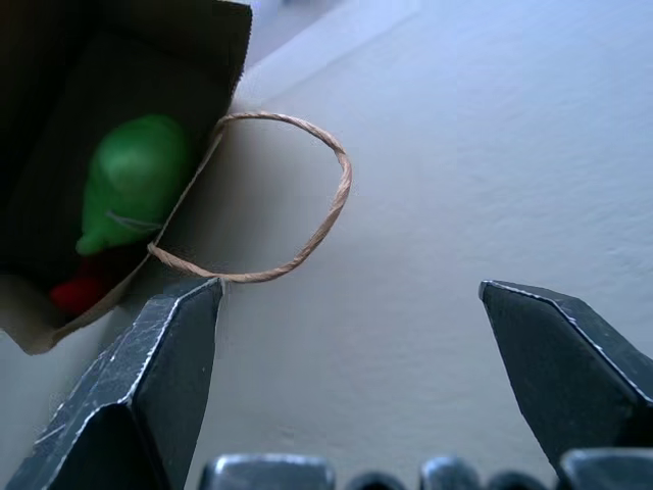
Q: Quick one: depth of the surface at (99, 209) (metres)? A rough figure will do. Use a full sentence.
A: In this image, the depth of the surface at (99, 209) is roughly 0.23 m.
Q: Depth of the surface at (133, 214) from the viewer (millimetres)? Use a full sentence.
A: The depth of the surface at (133, 214) is 231 mm.
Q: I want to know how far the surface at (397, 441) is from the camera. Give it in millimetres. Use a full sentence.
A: Measured from the camera, the surface at (397, 441) is 139 mm away.
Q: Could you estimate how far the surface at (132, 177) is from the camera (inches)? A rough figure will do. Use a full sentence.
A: The estimated depth of the surface at (132, 177) from the camera is 9 in.
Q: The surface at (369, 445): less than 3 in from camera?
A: No
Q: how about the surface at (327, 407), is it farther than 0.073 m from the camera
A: Yes
